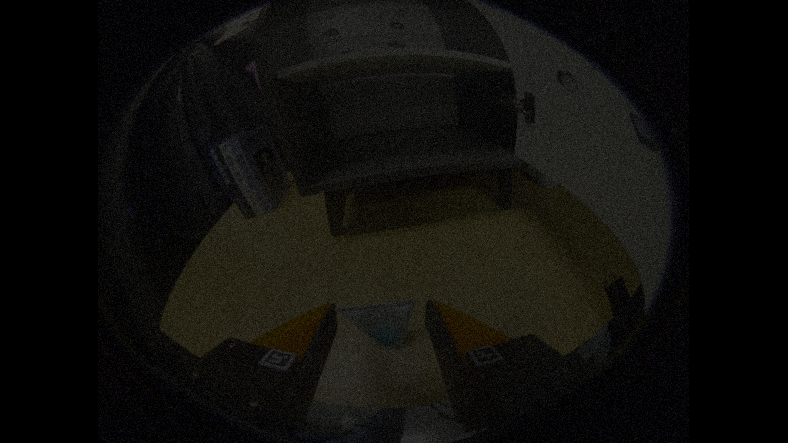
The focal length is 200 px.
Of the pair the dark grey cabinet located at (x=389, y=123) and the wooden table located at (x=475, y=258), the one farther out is the dark grey cabinet.
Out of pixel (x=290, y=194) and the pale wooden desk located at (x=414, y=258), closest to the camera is the pale wooden desk located at (x=414, y=258).
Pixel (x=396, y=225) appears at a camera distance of 116 millimetres.
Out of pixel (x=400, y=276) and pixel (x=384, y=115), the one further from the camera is pixel (x=384, y=115).
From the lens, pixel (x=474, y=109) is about 122 millimetres away.
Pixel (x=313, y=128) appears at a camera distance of 103 millimetres.
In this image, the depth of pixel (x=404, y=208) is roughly 128 millimetres.
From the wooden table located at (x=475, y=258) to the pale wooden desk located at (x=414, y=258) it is 31 millimetres.
